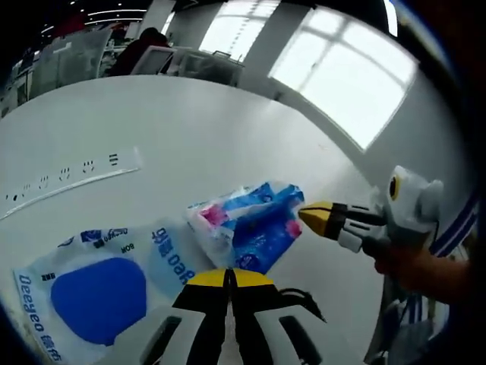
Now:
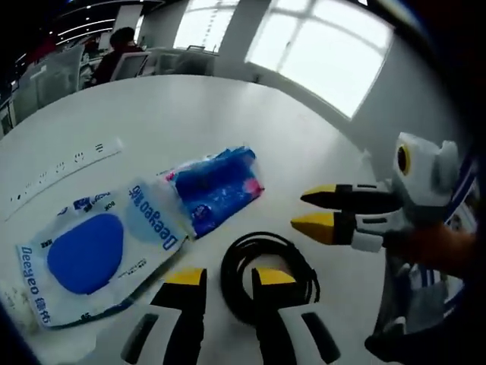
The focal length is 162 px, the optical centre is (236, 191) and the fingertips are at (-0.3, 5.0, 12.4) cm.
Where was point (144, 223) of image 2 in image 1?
[173, 278]
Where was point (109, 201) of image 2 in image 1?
[127, 242]
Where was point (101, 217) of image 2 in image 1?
[117, 261]
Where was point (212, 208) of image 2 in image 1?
[259, 258]
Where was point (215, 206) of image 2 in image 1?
[262, 255]
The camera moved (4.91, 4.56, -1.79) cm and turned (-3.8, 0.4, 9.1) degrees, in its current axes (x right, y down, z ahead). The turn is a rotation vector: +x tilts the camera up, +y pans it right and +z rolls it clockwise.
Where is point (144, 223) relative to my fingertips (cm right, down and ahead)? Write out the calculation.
In image 1: (173, 278)
Lens distortion: too large to triangulate
Estimated depth ~ 14.5 cm
Right of the camera ~ -9.4 cm
Down from the camera ~ 3.2 cm
Offset = (right, down, depth) - fingertips = (-9.4, 3.2, 14.5) - (-0.3, 5.0, 12.4) = (-9.1, -1.8, 2.1) cm
Would the fingertips close on that exact spot? no
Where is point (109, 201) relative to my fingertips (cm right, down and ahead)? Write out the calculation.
In image 1: (127, 242)
Lens distortion: too large to triangulate
Estimated depth ~ 14.6 cm
Right of the camera ~ -14.8 cm
Down from the camera ~ 1.1 cm
Offset = (right, down, depth) - fingertips = (-14.8, 1.1, 14.6) - (-0.3, 5.0, 12.4) = (-14.5, -3.9, 2.2) cm
Would the fingertips close on that exact spot? no
